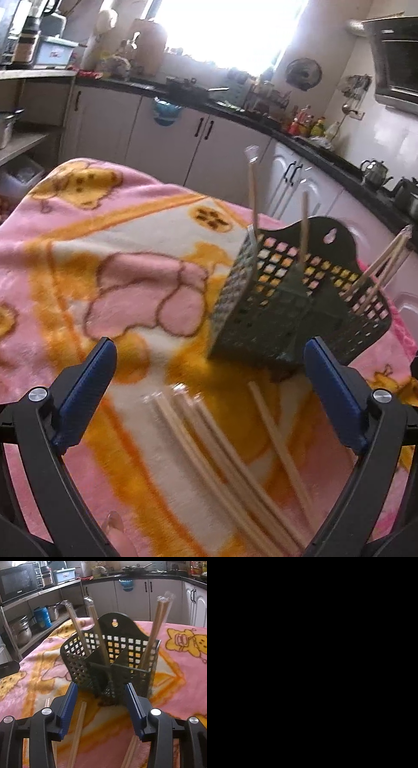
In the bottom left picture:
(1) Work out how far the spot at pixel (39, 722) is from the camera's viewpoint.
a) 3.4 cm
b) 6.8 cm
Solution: b
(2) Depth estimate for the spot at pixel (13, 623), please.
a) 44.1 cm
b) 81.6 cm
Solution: b
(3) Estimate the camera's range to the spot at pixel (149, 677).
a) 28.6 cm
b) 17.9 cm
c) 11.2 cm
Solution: b
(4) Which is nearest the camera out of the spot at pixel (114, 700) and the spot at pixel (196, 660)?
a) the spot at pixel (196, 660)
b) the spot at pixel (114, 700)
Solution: b
